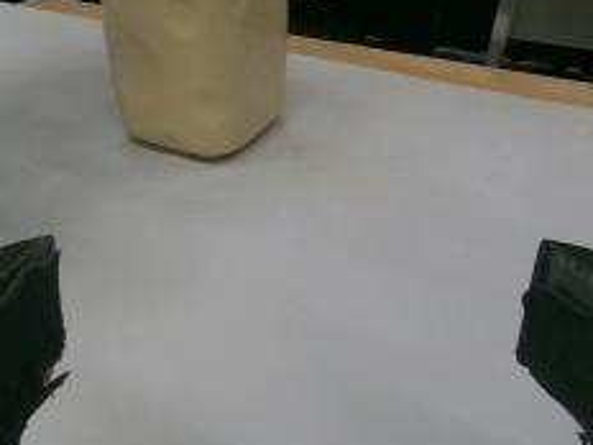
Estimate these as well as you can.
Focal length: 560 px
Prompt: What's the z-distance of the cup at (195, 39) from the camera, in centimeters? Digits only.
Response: 26.7

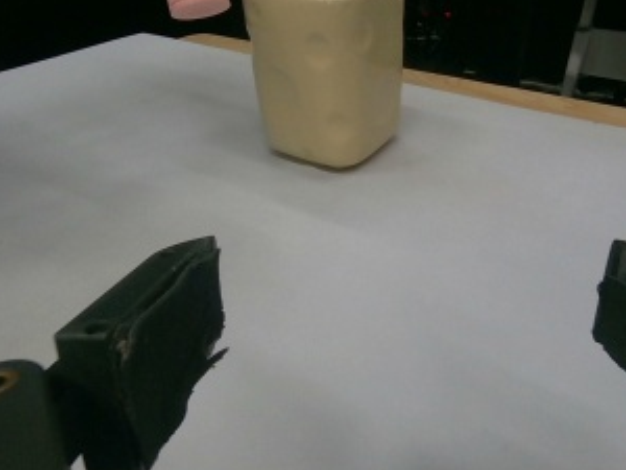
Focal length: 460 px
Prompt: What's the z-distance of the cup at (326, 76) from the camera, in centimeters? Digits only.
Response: 27.0

